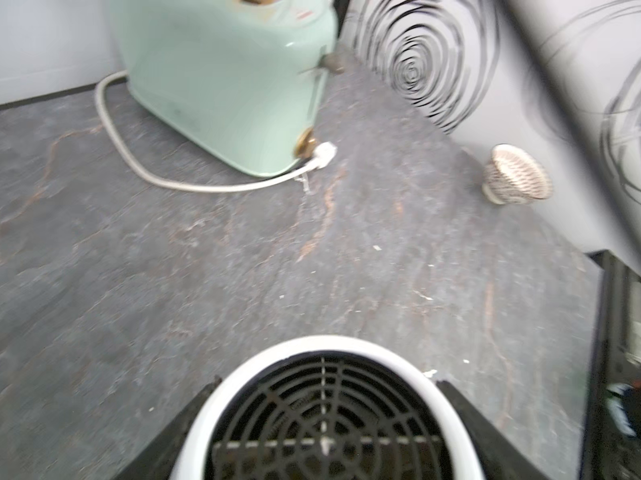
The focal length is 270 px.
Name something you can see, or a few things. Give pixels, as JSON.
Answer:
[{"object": "white cable", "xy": [130, 161]}]

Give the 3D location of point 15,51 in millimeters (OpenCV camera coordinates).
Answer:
(-339, -197, 308)

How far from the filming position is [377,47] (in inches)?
24.21

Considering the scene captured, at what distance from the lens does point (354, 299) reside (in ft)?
1.028

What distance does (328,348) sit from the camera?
82 mm

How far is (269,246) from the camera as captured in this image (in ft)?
1.027

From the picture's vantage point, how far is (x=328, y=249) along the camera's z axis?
335mm

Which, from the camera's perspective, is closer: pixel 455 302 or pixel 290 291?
pixel 290 291

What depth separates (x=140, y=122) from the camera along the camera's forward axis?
34.1 cm

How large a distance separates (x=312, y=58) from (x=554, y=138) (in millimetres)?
500

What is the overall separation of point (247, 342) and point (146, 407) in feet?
0.287

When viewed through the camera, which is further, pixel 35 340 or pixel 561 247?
pixel 561 247

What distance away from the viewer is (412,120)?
535 millimetres

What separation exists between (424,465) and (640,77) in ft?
2.055

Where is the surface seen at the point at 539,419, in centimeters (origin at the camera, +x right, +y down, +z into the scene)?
(25.9, 19.8, 30.9)

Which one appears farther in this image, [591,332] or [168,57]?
[591,332]

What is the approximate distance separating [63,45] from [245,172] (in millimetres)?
255

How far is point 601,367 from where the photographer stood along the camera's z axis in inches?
14.54
